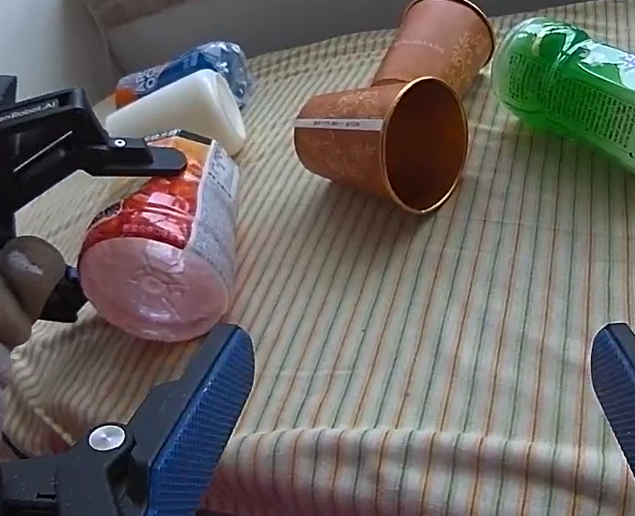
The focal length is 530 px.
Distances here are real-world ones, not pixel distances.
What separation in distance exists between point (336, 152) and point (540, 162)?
0.115m

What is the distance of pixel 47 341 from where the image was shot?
0.335 metres

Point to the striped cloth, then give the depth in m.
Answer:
[603,305], 0.202 m

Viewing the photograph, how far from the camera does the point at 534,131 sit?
0.292 m

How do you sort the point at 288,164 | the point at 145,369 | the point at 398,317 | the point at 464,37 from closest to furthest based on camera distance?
the point at 398,317 < the point at 145,369 < the point at 464,37 < the point at 288,164

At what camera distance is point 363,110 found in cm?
25.8

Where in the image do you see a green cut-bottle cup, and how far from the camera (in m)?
(593, 97), 0.223 m

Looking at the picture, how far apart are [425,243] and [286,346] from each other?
0.089m

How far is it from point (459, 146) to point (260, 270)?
0.441 feet

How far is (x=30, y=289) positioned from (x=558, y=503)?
0.769ft

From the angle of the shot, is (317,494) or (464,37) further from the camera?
(464,37)

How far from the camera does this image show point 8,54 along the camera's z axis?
1.909 feet

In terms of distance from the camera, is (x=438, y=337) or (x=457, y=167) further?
(x=457, y=167)

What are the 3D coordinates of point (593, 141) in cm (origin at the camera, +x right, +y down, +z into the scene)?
(13.8, -5.7, 23.3)

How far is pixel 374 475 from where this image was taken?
193 millimetres

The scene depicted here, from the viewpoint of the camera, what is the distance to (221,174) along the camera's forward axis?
28.3 cm

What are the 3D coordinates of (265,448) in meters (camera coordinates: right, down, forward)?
(-0.025, 0.082, 0.216)

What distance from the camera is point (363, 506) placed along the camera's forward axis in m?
0.191

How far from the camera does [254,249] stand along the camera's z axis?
31.9 cm
